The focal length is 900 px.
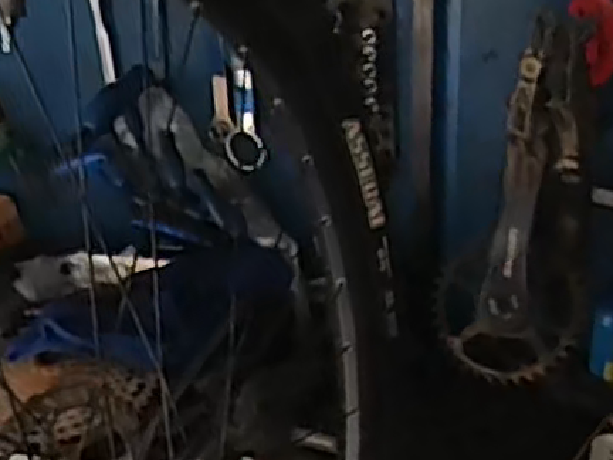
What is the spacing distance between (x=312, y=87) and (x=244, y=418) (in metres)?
0.415

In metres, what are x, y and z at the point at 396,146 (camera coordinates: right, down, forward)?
(0.107, -0.097, 1.055)

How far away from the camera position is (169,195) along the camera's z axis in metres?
1.147

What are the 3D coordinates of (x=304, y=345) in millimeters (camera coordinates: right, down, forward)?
(0, 142, 1114)

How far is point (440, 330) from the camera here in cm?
79.7

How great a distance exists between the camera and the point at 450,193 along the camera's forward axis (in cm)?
105.5

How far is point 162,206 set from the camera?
1.246 meters

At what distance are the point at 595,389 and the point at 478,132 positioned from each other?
323 millimetres

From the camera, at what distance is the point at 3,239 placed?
138.7cm

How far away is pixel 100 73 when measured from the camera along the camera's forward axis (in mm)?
1199

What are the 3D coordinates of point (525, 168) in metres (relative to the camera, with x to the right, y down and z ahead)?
(0.188, -0.053, 0.755)

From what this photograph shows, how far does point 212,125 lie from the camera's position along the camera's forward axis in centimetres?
116.0

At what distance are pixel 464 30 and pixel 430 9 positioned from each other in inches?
1.73

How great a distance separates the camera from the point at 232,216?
121.4 centimetres

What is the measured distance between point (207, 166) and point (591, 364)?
0.548m

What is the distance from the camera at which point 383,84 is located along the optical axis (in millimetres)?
1033
